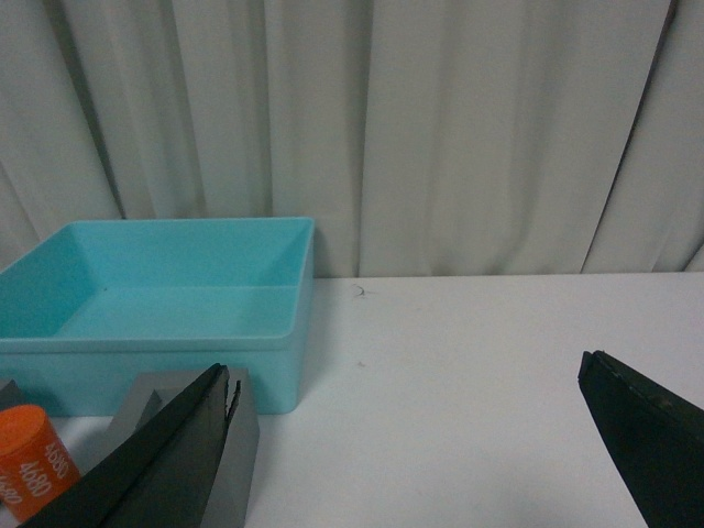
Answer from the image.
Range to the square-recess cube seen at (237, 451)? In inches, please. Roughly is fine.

12 inches

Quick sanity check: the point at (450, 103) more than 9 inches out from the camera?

yes

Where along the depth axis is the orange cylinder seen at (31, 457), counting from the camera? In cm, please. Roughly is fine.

30 centimeters

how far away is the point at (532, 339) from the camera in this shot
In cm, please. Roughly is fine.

51 centimeters

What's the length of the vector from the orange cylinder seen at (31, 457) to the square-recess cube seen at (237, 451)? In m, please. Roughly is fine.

0.14 meters

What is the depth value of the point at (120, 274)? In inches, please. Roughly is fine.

23 inches

